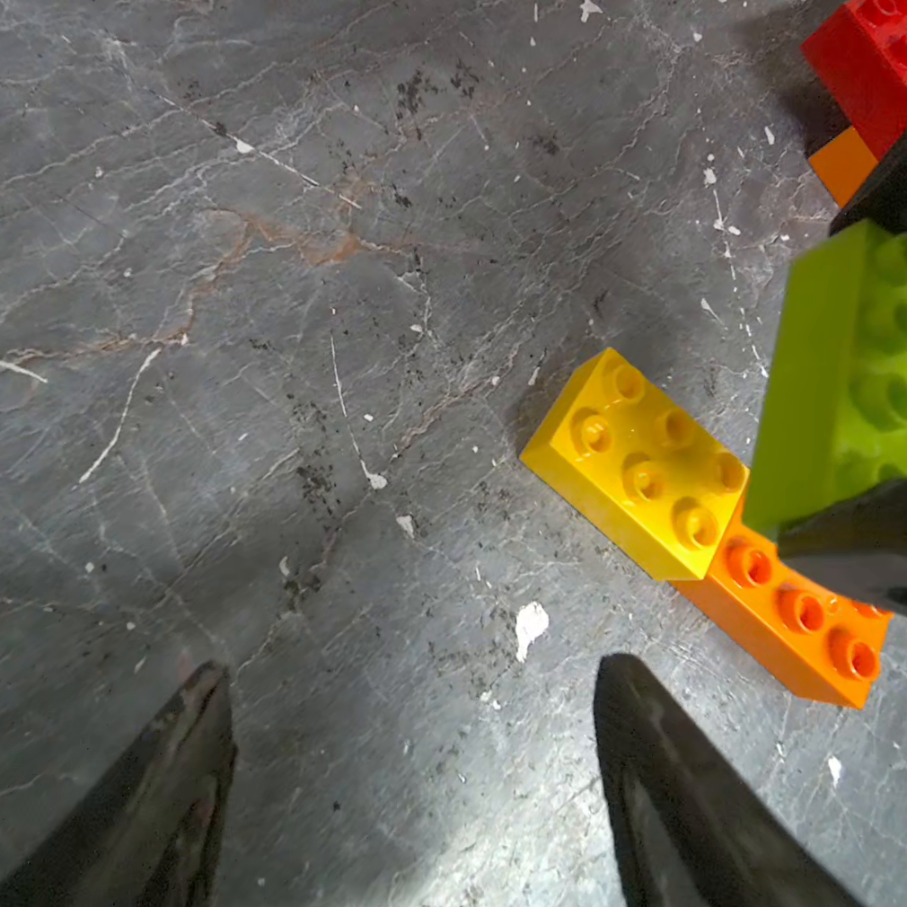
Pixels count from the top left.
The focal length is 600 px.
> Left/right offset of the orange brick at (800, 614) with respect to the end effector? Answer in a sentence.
The lateral move that lines the hand up with the orange brick at (800, 614) is 9.6 centimeters right.
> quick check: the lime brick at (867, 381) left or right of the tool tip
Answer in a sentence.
To line up with the lime brick at (867, 381), the gripper must shift right.
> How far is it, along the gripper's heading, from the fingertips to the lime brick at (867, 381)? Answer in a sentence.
Moving straight along its axis, the tool tip reaches the level of the lime brick at (867, 381) after 3.7 centimeters.
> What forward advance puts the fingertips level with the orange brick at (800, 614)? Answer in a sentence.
The fingertips would draw even with the orange brick at (800, 614) after a forward move of 4.6 centimeters.
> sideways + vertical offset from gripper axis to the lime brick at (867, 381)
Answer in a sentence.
The sideways and vertical offset from the gripper's axis to the lime brick at (867, 381) is 8.3 centimeters right and 3.4 centimeters up.
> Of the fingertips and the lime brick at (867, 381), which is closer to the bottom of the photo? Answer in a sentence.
The fingertips are closer to the bottom edge than the lime brick at (867, 381).
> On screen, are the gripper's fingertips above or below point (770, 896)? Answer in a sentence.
In the image, the gripper's fingertips are above point (770, 896).
